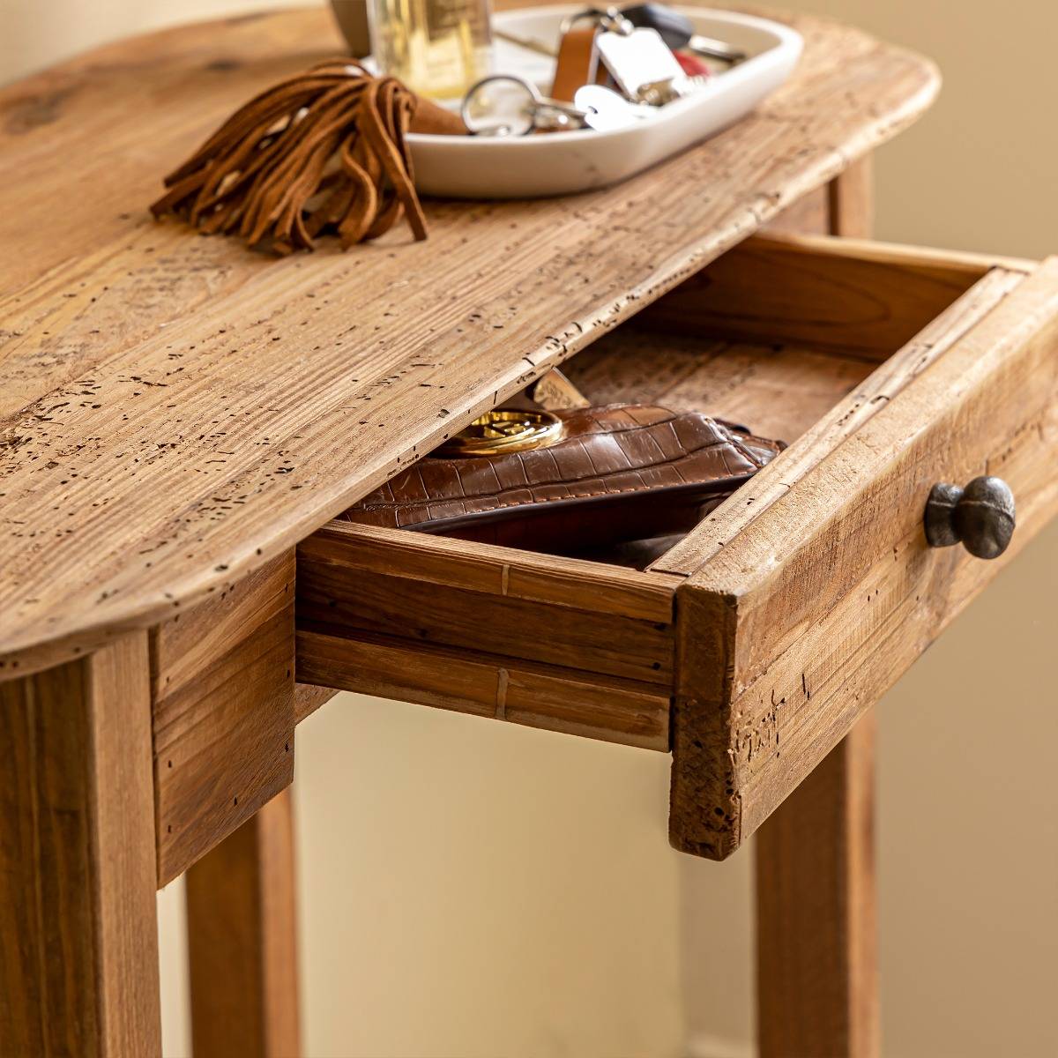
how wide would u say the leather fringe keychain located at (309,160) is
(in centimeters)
Approximately 7.6 cm.
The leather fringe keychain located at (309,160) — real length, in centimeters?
Approximately 13.8 cm.
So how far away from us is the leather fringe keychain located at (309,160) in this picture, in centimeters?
Approximately 114.9 cm.
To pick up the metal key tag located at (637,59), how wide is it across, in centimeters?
Approximately 3.2 cm.
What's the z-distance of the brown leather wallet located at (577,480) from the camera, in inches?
Approximately 39.3 in.
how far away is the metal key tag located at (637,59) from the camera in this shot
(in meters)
Approximately 1.249 m.
